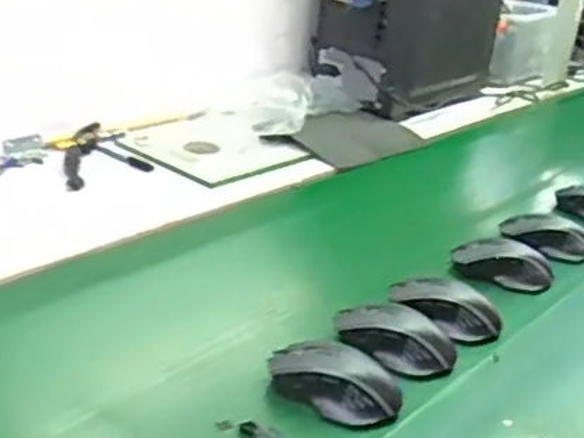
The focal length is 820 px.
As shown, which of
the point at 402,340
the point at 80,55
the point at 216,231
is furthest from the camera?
the point at 80,55

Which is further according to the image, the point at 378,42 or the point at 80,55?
the point at 378,42

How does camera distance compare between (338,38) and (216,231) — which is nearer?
(216,231)

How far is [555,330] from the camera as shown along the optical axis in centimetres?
99.6

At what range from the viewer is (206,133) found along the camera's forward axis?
1269mm

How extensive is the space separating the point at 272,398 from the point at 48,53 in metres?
0.730

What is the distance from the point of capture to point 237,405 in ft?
2.297

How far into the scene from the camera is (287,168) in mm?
1173

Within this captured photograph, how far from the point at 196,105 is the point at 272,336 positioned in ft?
2.212

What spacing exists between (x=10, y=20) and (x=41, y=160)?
0.710 ft

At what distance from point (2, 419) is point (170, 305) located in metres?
0.218

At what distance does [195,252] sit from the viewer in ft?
3.316

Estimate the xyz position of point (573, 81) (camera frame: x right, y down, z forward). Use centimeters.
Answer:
(64.1, -31.3, 184.3)

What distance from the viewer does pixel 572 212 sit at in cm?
117.7

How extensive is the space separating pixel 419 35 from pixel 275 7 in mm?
255

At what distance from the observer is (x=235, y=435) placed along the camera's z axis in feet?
2.178

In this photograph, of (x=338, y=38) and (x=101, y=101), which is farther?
(x=338, y=38)

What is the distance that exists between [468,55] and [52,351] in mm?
985

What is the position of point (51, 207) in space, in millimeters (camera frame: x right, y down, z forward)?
(-296, -15, 1021)

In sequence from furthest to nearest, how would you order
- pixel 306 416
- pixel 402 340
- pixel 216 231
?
pixel 216 231, pixel 402 340, pixel 306 416

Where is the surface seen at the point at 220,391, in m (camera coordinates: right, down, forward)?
(-0.062, 0.150, 0.727)

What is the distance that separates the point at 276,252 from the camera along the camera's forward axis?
1090 mm

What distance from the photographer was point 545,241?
1010 mm
